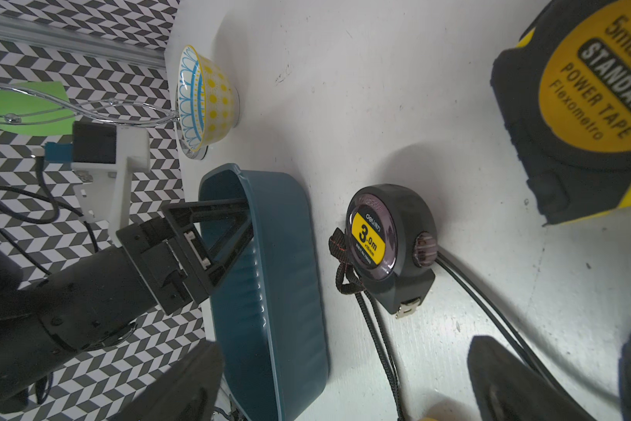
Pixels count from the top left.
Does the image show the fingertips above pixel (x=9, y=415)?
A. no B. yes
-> B. yes
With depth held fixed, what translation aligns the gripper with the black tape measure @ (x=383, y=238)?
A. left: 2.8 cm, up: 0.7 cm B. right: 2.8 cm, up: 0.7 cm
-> B. right: 2.8 cm, up: 0.7 cm
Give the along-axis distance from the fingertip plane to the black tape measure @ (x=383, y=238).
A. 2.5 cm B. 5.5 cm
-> B. 5.5 cm
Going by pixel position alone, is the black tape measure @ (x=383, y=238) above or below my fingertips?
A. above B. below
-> A. above
